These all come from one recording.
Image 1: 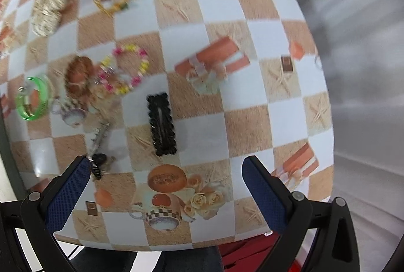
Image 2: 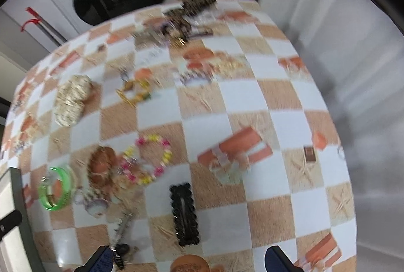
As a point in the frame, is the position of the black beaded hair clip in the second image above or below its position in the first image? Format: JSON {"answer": "below"}
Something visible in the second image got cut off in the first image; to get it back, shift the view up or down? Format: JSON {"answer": "up"}
